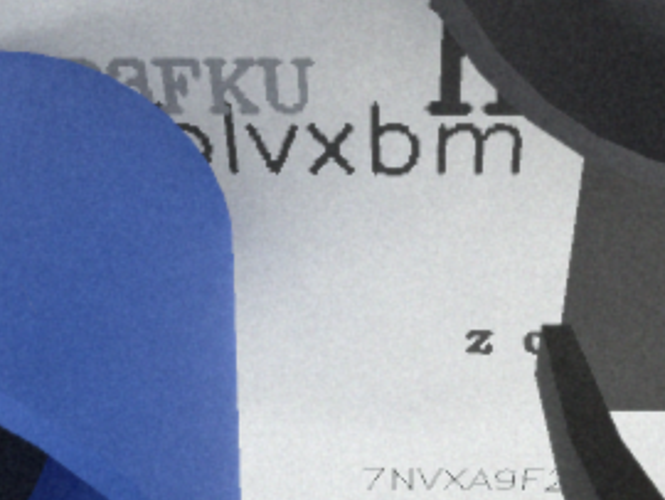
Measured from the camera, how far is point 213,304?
109 mm

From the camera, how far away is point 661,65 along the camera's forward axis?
0.362 feet

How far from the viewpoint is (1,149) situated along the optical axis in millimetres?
96

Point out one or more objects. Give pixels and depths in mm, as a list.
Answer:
- cup [48,326]: 74 mm

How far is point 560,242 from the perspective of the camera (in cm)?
14.3

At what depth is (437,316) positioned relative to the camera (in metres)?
0.15

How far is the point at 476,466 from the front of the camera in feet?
0.57

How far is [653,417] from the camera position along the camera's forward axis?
16.3 cm
